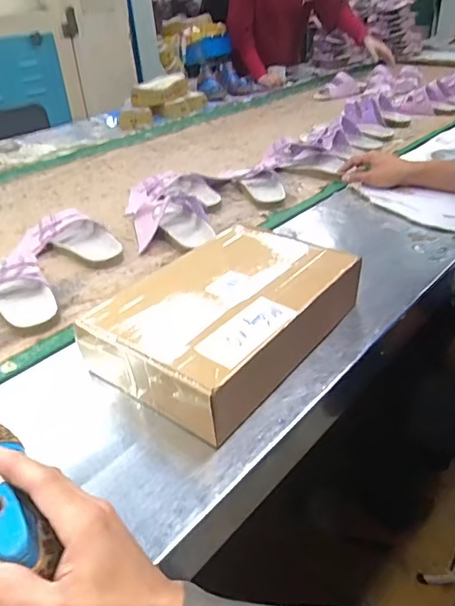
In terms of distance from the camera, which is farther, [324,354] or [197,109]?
[197,109]

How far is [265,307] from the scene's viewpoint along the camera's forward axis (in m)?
0.516

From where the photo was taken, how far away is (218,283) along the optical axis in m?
0.561

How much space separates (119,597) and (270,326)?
0.922ft

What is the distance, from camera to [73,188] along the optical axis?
43.98 inches

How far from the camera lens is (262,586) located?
1.091 metres

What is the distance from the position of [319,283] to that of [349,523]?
2.430 ft

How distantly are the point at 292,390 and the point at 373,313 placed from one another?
19.2 centimetres

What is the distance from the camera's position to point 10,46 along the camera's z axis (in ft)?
4.894

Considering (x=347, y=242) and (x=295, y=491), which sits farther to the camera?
(x=295, y=491)

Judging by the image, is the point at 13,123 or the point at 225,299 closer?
the point at 225,299

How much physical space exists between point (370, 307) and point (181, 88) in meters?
1.506

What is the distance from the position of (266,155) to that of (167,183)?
0.998ft

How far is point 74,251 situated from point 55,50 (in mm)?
1137

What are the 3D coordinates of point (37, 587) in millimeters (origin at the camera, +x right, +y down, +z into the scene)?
(-110, 166, 273)

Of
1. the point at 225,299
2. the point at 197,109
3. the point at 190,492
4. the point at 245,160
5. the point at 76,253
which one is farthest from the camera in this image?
the point at 197,109

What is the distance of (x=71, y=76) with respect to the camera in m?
1.702

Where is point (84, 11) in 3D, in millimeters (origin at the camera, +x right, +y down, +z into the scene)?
(-496, -1007, 1624)

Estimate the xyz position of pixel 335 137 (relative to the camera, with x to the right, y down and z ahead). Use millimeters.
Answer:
(274, -421, 1196)

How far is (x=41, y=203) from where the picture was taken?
1.046 metres

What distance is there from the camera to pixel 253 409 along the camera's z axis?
482 mm

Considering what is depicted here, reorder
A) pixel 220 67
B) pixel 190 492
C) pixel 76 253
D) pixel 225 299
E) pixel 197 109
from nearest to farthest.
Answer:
pixel 190 492 → pixel 225 299 → pixel 76 253 → pixel 197 109 → pixel 220 67

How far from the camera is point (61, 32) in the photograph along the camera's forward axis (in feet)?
5.335
